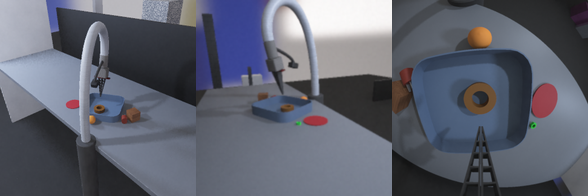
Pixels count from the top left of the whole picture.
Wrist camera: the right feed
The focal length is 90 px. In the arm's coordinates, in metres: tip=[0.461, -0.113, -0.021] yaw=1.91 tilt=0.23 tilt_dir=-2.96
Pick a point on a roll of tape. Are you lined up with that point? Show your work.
Roll of tape: pixel (482, 106)
Where the gripper would land: (479, 110)
Offset right in the image ~ 0.005 m
Offset up in the image ~ 0.007 m
Image right, in the arm's axes = (cos(yaw), sin(yaw)) = (cos(1.91), sin(1.91)) = (-0.333, 0.943)
Image up, in the arm's axes = (-sin(yaw), cos(yaw)) = (-0.943, -0.333)
Move = offset right * image right + offset up * image up = 0.005 * (-0.333, 0.943) + 0.007 * (-0.943, -0.333) = (-0.008, 0.002) m
New position = tip + move = (0.461, -0.113) + (-0.008, 0.002) = (0.453, -0.111) m
Distance to move = sqrt((-0.008)**2 + 0.002**2) = 0.008 m
Lined up (within 0.02 m)? 0.008 < 0.02, so yes
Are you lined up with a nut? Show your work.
Nut: pixel (533, 126)
Where the gripper would land: (479, 110)
Offset right in the image ~ 0.147 m
Offset up in the image ~ -0.061 m
Image right, in the arm's axes = (cos(yaw), sin(yaw)) = (cos(1.91), sin(1.91)) = (-0.333, 0.943)
Image up, in the arm's axes = (-sin(yaw), cos(yaw)) = (-0.943, -0.333)
Move = offset right * image right + offset up * image up = 0.147 * (-0.333, 0.943) + (-0.061) * (-0.943, -0.333) = (0.009, 0.159) m
New position = tip + move = (0.461, -0.113) + (0.009, 0.159) = (0.470, 0.046) m
Distance to move = sqrt(0.009**2 + 0.159**2) = 0.159 m
Lined up (within 0.02 m)? 0.159 >= 0.02, so no
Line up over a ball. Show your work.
Ball: pixel (479, 38)
Where the gripper would land: (479, 110)
Offset right in the image ~ 0.000 m
Offset up in the image ~ 0.126 m
Image right, in the arm's axes = (cos(yaw), sin(yaw)) = (cos(1.91), sin(1.91)) = (-0.333, 0.943)
Image up, in the arm's axes = (-sin(yaw), cos(yaw)) = (-0.943, -0.333)
Move = offset right * image right + offset up * image up = 0.000 * (-0.333, 0.943) + 0.126 * (-0.943, -0.333) = (-0.119, -0.042) m
New position = tip + move = (0.461, -0.113) + (-0.119, -0.042) = (0.342, -0.155) m
Distance to move = sqrt((-0.119)**2 + (-0.042)**2) = 0.126 m
Lined up already (within 0.02 m)? 0.126 >= 0.02, so no
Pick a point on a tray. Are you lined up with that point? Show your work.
Tray: pixel (449, 89)
Where the gripper would land: (479, 110)
Offset right in the image ~ -0.062 m
Offset up in the image ~ 0.038 m
Image right, in the arm's axes = (cos(yaw), sin(yaw)) = (cos(1.91), sin(1.91)) = (-0.333, 0.943)
Image up, in the arm's axes = (-sin(yaw), cos(yaw)) = (-0.943, -0.333)
Move = offset right * image right + offset up * image up = -0.062 * (-0.333, 0.943) + 0.038 * (-0.943, -0.333) = (-0.015, -0.071) m
New position = tip + move = (0.461, -0.113) + (-0.015, -0.071) = (0.446, -0.184) m
Distance to move = sqrt((-0.015)**2 + (-0.071)**2) = 0.073 m
Lined up (within 0.02 m)? 0.073 >= 0.02, so no
